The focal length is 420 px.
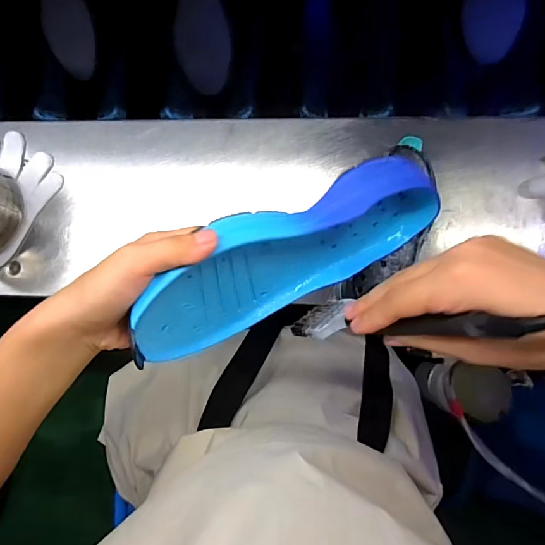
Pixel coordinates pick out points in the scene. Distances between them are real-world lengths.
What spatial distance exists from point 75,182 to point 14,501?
1055mm

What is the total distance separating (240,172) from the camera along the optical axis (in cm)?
53.3

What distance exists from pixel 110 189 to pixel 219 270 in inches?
12.66

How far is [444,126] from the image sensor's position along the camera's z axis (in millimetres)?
549

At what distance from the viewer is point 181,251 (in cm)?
23.8

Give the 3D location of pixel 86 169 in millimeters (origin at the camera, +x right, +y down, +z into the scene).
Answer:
(-252, -138, 531)

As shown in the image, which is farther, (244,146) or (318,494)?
(244,146)

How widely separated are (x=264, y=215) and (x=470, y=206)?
359 mm

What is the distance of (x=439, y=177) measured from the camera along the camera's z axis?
55.2cm

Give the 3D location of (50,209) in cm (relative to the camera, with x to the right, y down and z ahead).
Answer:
(-29.5, -8.3, 52.0)

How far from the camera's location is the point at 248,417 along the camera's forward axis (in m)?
0.405

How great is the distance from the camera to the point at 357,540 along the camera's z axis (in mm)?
232

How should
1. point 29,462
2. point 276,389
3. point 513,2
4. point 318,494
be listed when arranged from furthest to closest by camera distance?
point 29,462
point 513,2
point 276,389
point 318,494

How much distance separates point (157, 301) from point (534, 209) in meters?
0.502

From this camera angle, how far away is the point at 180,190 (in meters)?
0.529

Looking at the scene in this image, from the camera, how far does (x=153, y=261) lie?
0.761ft

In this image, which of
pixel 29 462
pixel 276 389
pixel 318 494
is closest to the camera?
pixel 318 494

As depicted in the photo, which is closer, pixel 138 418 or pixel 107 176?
pixel 138 418

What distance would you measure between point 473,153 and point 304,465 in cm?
45.3

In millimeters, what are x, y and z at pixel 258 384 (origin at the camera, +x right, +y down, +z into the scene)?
(-18, 116, 439)

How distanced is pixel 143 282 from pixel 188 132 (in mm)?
356

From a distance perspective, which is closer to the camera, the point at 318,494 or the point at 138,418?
the point at 318,494

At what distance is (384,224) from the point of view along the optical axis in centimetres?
35.5
